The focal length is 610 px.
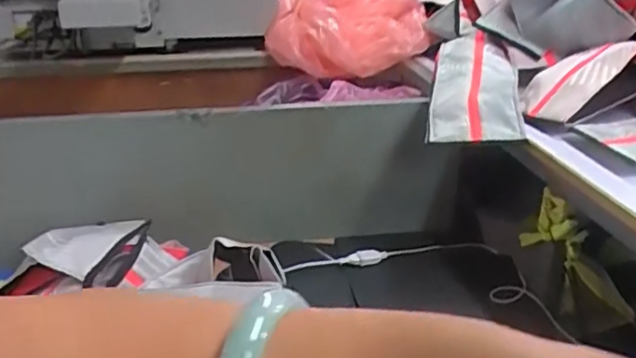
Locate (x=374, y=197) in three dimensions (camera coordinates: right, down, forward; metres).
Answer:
(0.097, 0.031, 1.041)

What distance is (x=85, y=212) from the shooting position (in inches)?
42.11

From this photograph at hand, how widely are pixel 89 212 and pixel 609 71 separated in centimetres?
87.7

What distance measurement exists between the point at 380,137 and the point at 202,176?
317 mm

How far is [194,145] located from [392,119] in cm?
33.3

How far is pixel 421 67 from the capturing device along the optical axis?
1300mm

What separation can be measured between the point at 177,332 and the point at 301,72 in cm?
107.1

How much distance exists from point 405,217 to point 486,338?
862mm

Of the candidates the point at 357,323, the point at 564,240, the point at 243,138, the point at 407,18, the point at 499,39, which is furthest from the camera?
the point at 407,18

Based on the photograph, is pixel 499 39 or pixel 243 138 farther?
pixel 499 39

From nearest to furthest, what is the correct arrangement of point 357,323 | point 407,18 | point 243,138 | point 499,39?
point 357,323 → point 243,138 → point 499,39 → point 407,18

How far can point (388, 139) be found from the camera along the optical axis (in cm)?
105.2

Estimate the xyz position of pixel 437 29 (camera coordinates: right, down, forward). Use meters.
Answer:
(0.254, -0.318, 1.286)

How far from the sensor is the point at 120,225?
82.4 cm

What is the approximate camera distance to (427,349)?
0.21m

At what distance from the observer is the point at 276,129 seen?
98.9cm

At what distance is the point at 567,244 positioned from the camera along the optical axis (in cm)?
83.1

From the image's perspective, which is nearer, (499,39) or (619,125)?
(619,125)

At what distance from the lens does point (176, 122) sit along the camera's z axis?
917 mm

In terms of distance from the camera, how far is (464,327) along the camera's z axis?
0.21m

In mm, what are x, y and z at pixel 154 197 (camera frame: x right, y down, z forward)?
(-294, 33, 1090)

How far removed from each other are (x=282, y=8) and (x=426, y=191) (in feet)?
2.23

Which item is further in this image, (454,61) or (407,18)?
(407,18)
